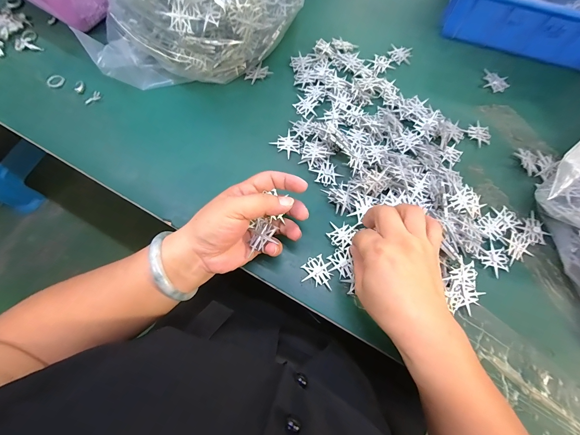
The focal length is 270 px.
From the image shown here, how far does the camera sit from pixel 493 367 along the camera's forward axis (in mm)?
272

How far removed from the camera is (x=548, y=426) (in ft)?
0.850

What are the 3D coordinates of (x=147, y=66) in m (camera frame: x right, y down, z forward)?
(-0.195, -0.207, 0.366)

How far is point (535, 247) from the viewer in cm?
31.1

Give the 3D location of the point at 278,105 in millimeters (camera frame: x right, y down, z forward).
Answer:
(-15, -153, 364)

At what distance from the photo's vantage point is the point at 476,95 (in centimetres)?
37.5

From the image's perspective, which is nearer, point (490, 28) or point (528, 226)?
point (528, 226)

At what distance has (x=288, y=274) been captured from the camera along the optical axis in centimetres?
29.7

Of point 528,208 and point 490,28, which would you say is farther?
point 490,28

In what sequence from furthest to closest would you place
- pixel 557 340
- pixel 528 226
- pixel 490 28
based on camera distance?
pixel 490 28 → pixel 528 226 → pixel 557 340

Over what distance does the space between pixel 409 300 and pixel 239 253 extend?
6.00 inches

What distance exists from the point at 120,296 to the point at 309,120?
0.287 m

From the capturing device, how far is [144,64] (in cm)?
36.4

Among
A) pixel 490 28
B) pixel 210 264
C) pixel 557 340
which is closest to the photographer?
pixel 210 264

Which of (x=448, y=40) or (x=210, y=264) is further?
(x=448, y=40)

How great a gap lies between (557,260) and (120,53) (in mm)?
579

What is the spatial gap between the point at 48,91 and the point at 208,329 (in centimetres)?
38.2

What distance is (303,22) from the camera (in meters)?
0.566

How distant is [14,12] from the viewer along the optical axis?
0.399 m

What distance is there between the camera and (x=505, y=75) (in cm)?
38.0

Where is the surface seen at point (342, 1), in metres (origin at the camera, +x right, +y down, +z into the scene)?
(0.109, -0.449, 0.555)

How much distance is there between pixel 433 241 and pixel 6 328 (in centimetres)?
38.4

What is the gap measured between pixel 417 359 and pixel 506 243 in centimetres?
19.8
